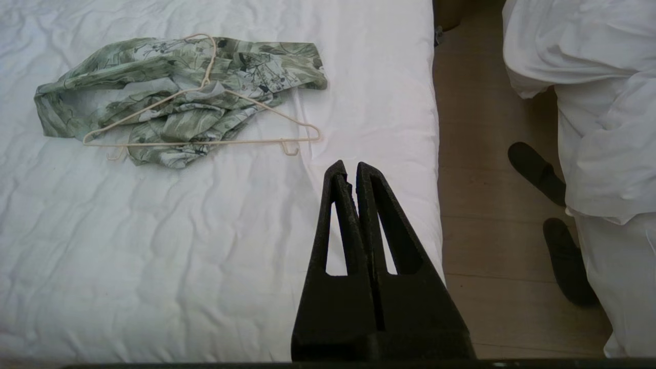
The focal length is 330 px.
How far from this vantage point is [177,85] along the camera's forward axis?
0.589 meters

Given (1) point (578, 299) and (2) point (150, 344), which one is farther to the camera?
(1) point (578, 299)

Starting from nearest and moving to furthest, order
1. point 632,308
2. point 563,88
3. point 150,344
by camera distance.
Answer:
point 150,344
point 632,308
point 563,88

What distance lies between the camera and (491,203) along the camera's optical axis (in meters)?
1.174

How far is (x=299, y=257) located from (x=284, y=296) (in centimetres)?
5.9

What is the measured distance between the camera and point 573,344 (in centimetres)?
98.9

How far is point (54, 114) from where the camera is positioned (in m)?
0.564

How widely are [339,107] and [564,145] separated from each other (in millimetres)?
710

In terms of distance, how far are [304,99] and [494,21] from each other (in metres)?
1.440

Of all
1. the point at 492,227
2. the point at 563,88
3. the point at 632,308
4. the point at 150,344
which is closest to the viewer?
the point at 150,344

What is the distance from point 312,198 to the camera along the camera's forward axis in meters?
0.532

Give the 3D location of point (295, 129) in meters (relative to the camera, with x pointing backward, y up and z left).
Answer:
(-0.593, 0.100, 0.060)

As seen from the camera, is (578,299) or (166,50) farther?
(578,299)

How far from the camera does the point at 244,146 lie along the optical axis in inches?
22.77

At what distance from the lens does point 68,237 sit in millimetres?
502

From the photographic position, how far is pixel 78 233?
0.505 m

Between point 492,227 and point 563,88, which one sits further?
point 492,227

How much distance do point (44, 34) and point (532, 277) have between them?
148.3cm

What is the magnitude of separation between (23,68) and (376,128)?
2.394ft

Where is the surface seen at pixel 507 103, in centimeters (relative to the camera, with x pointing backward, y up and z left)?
(-136.0, 34.0, -74.0)

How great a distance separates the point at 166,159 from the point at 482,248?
3.291 ft

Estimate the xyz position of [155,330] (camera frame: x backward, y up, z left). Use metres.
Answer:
(-0.453, -0.201, 0.241)

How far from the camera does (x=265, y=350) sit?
1.462 feet
